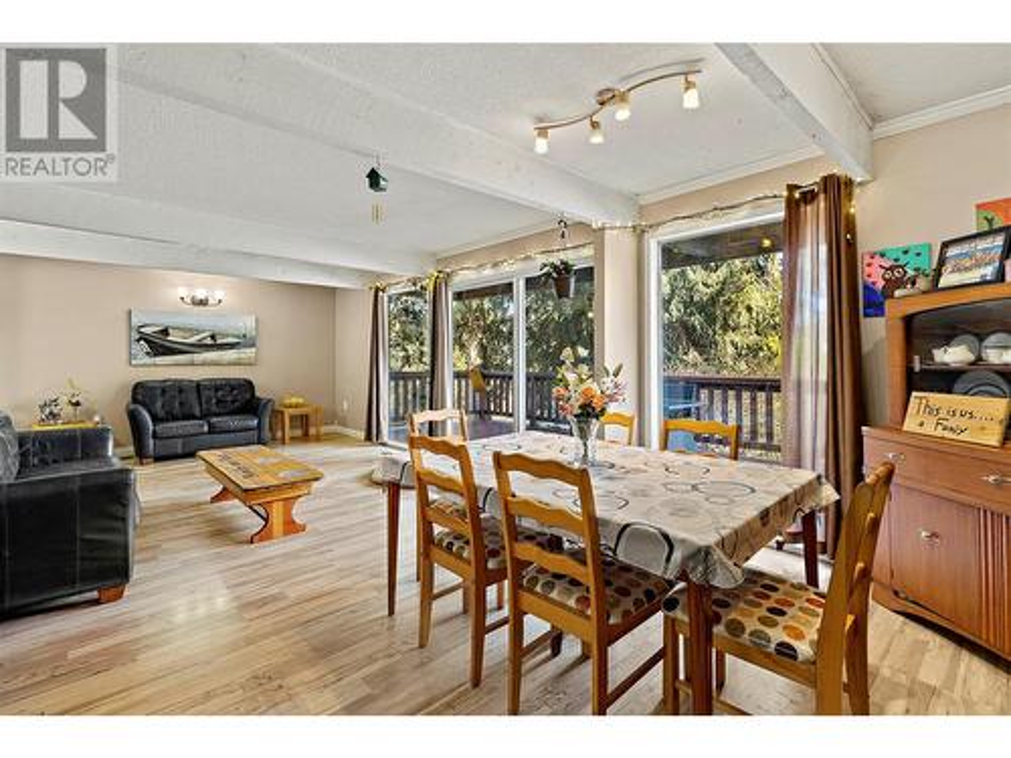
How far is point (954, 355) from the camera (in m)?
2.250
